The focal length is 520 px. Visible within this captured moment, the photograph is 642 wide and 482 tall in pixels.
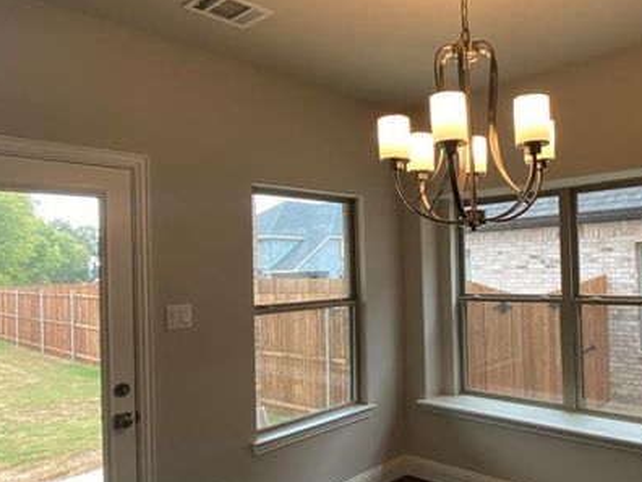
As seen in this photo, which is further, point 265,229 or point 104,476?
point 265,229

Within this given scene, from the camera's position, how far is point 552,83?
119 inches

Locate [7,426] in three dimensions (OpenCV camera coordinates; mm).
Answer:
(-1226, 763, 2434)

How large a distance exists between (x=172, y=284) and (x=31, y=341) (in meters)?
0.61

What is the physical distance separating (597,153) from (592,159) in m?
0.04

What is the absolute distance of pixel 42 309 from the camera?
2.53 m

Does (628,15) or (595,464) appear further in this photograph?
(595,464)

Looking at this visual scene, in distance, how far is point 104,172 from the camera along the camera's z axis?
2.68 metres

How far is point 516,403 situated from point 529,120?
255 cm

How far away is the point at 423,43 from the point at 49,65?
1707 mm

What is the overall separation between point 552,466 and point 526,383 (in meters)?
0.59

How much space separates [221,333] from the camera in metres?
2.98

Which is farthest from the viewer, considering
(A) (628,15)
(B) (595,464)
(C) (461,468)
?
(C) (461,468)

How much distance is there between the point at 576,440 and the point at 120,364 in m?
2.47

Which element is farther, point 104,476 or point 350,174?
point 350,174

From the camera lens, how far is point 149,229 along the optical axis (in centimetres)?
278

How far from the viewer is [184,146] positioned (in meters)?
2.92

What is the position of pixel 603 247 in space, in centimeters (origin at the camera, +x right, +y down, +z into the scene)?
(178, 4, 297)

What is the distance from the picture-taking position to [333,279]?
11.9 feet

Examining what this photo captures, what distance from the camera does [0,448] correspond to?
2405mm

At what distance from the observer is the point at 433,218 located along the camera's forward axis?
69.1 inches

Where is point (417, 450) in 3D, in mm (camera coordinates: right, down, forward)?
(745, 1559, 3751)

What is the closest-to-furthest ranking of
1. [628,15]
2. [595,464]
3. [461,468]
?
[628,15]
[595,464]
[461,468]
